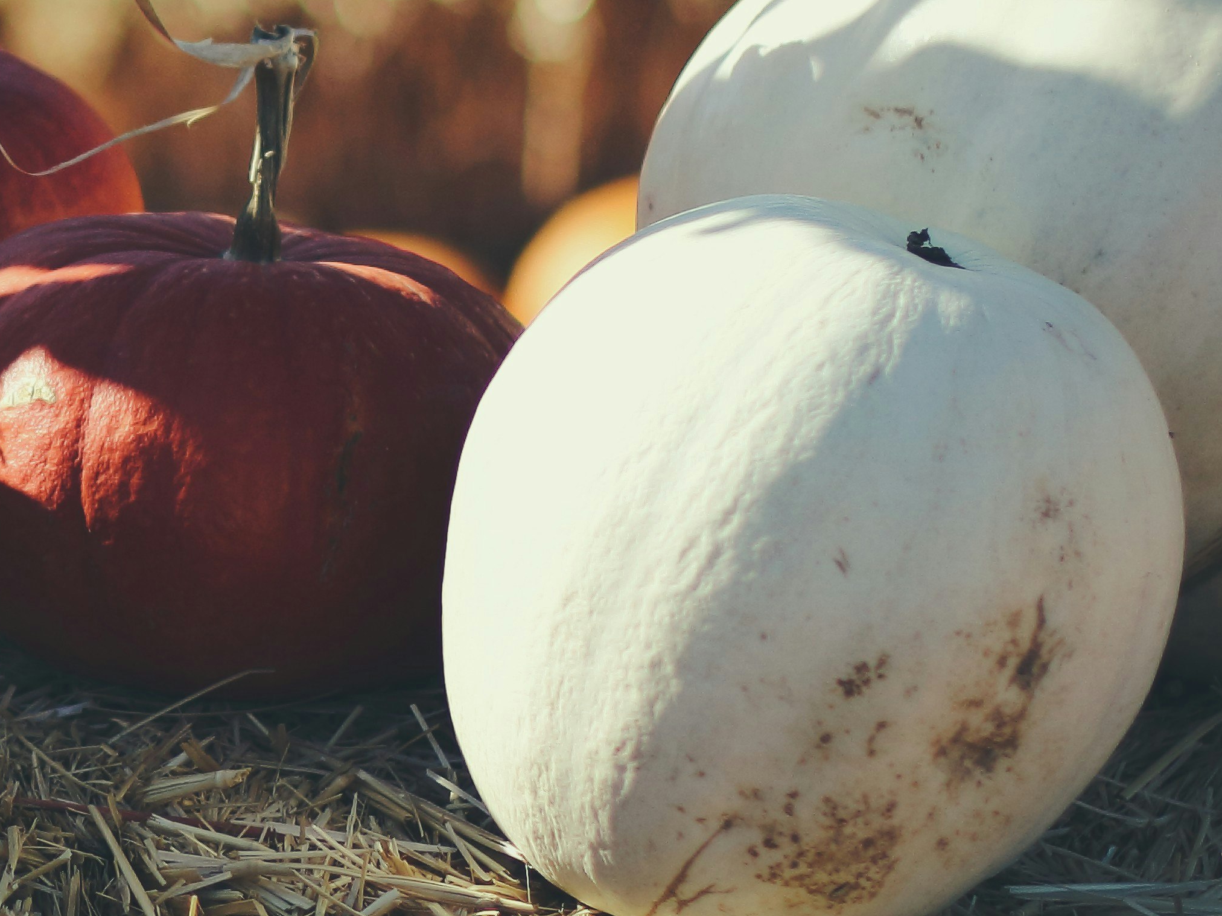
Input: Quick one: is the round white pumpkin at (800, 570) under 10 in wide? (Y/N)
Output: Y
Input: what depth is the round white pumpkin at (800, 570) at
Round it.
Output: Roughly 67 cm.
